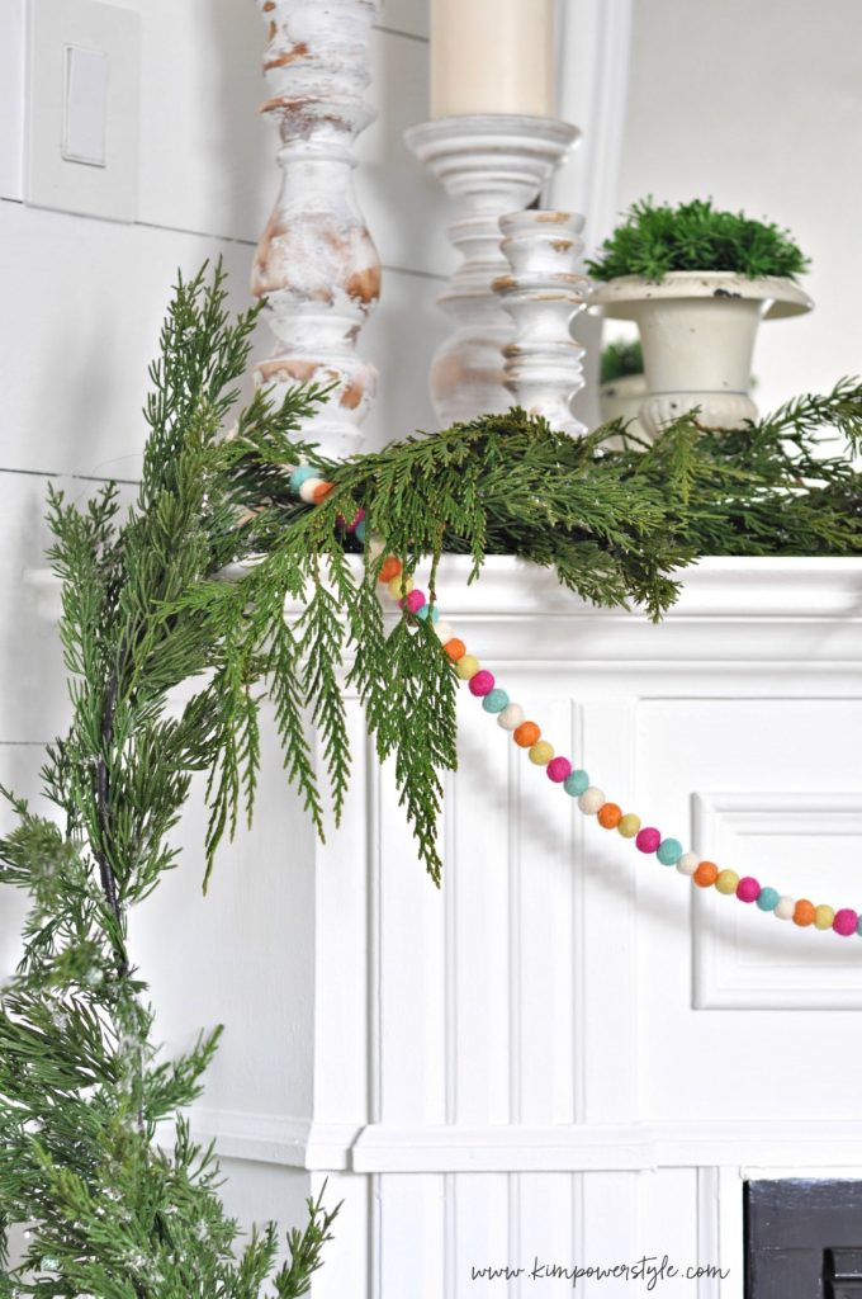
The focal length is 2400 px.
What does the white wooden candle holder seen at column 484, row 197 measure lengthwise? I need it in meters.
Somewhere around 0.18 m.
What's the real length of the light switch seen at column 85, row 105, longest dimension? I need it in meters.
It's about 0.07 m long.
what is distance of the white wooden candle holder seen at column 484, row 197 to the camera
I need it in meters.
1.45 m.
